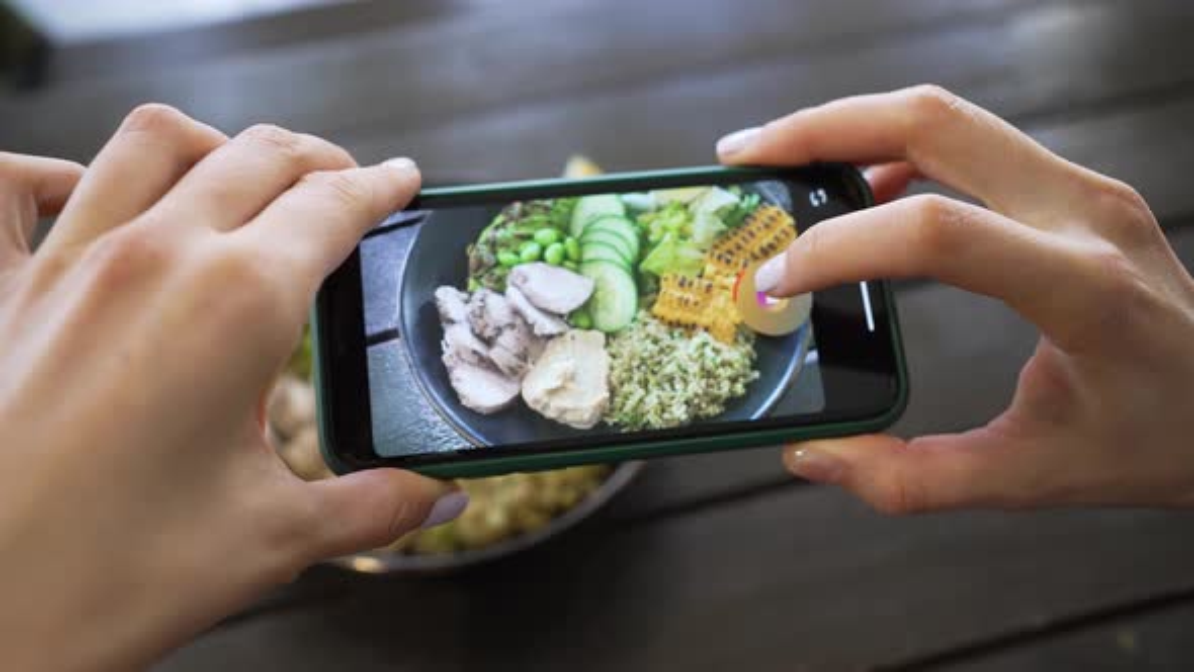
how far away is the phone case from the camera in this shot
A rough figure will do. Answer in a sentence. It's roughly 11 in from the lens.
Does the smartphone fall at a range of less than 9 in from the camera? True or false? False.
Checking: how far is pixel column 1099, row 219 from my camera right now? A rough figure will do. Tell me briefly. 11 in, roughly.
Which is closer to where the photo was taken from, pixel column 152, row 397 or pixel column 822, row 545? Answer in a sentence. Pixel column 152, row 397 sits closer.
Could you estimate how far pixel column 535, row 332 is from the camera? A rough figure will do. Tell me briefly. Close to 12 in.
Find the distance between pixel column 1099, row 219 and the smartphone at pixel column 595, row 326. A rough figure will do. Tell me briefly. Just about 5 in.
What's the straight distance from the phone case at pixel column 644, row 446 over to pixel column 822, row 545? A rough figure will do. Tell me briefly. About 4 in, straight-line.
